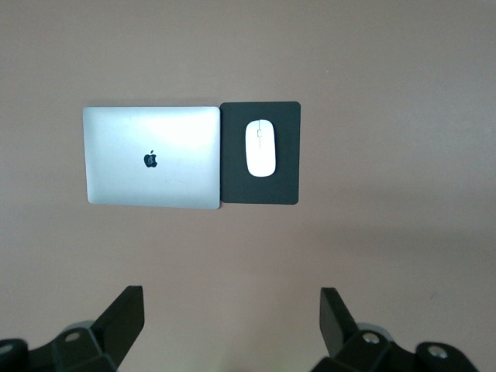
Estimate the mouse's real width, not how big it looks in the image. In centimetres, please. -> Approx. 6.0 centimetres
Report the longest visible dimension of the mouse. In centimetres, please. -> Approx. 11.4 centimetres
